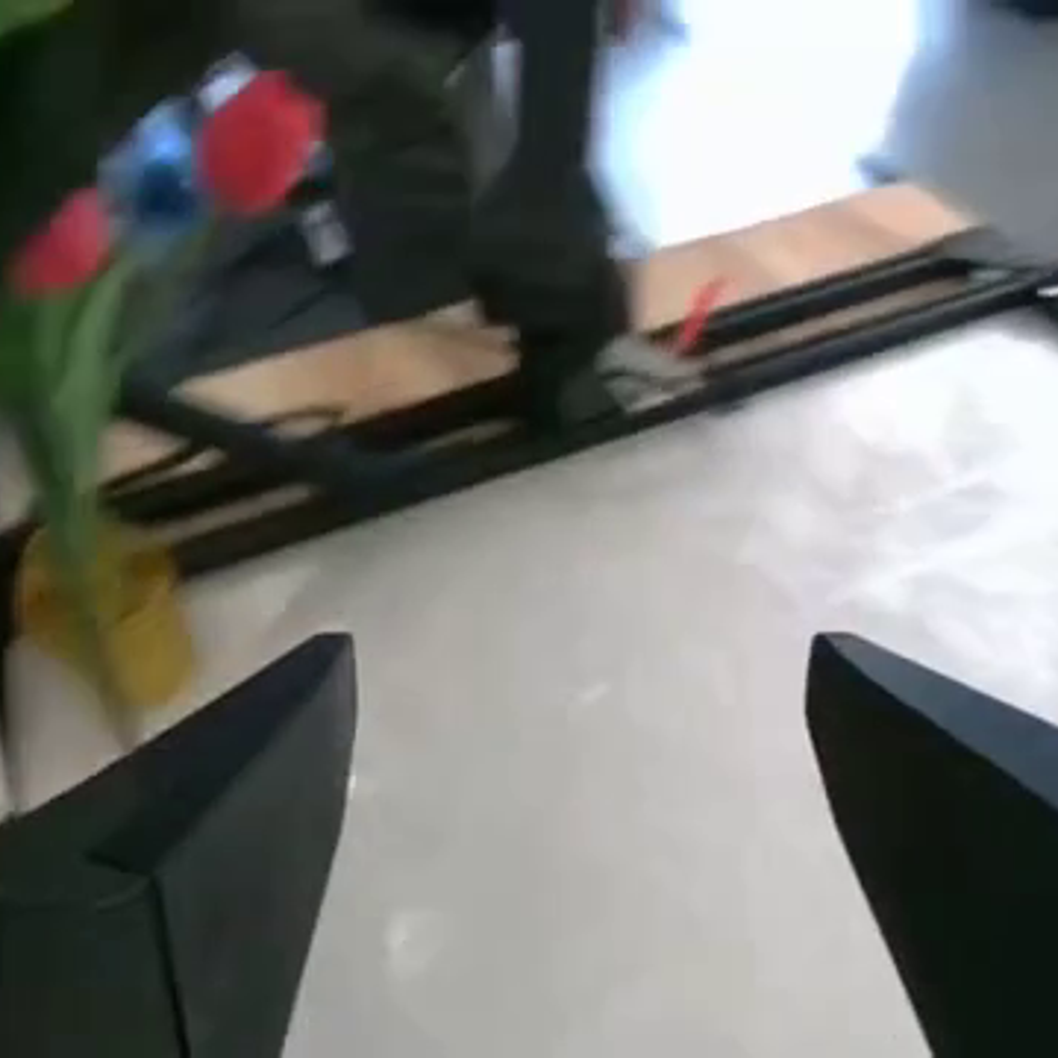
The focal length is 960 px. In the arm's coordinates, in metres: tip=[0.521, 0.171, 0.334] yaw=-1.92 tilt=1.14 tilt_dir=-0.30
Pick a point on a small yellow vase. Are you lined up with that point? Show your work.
Small yellow vase: at (113, 627)
Where the gripper would land if lowered straight down: below the picture
Error right in the picture ≈ -0.233 m
Error up in the picture ≈ 0.223 m
Picture right, in the arm's axes = (cos(yaw), sin(yaw)) = (cos(-1.92), sin(-1.92)) = (-0.342, -0.940)
Picture up, in the arm's axes = (-sin(yaw), cos(yaw)) = (0.940, -0.342)
Move = error right × picture right + error up × picture up = -0.233 × (-0.342, -0.940) + 0.223 × (0.940, -0.342) = (0.289, 0.143) m
Goal = tip + move = (0.521, 0.171) + (0.289, 0.143) = (0.810, 0.314) m
Distance to move = √(0.289² + 0.143²) = 0.322 m
Lined up (within 0.02 m)? 0.322 ≥ 0.02, so no
